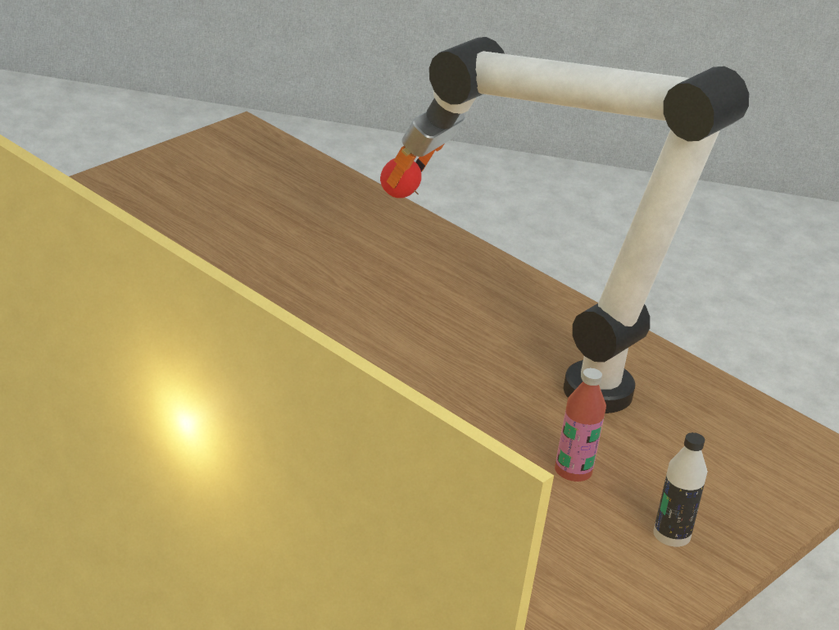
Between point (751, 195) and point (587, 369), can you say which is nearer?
point (587, 369)

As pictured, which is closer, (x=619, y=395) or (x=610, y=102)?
(x=610, y=102)

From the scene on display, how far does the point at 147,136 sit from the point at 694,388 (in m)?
2.34

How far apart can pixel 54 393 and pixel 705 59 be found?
2.85 m

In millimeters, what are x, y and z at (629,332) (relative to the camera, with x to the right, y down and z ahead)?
(353, 30, 3095)

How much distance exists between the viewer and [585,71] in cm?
295.1

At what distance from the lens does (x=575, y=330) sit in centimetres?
312.1

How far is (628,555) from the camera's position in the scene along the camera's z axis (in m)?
2.85

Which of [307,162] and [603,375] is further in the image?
[307,162]

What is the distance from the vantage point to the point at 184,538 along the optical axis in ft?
8.57

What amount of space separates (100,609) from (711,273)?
96.22 inches

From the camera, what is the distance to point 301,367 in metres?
2.30

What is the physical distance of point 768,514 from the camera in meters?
2.98

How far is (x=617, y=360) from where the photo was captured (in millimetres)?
3131

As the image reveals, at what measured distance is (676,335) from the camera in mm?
4577

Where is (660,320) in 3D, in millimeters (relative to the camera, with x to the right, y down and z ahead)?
(607, 13, 4631)

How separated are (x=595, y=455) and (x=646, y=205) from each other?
1.352 ft
